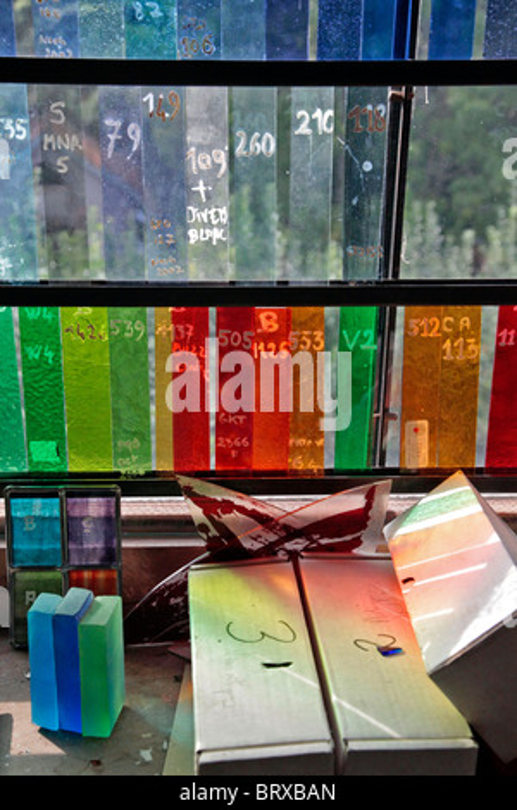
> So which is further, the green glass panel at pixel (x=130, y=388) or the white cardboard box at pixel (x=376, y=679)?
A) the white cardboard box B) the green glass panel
B
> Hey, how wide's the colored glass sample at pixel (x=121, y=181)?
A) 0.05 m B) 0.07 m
A
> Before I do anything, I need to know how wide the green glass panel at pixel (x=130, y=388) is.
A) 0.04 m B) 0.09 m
A
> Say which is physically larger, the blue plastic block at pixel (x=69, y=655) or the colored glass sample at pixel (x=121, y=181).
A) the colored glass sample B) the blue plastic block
A
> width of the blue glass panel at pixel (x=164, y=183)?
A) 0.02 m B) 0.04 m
B
